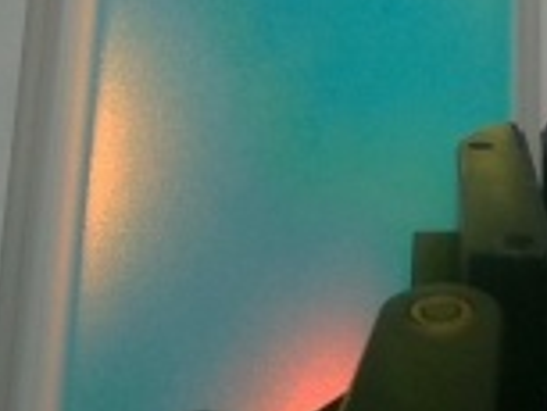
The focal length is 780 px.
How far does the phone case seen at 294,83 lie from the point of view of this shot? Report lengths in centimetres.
10.4 cm
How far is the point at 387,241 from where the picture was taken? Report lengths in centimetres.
10.2 cm
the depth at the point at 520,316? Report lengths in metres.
0.073 m
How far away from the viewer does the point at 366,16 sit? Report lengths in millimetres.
105 mm
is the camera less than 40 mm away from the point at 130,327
no
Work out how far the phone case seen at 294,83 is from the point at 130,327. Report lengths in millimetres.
37 mm
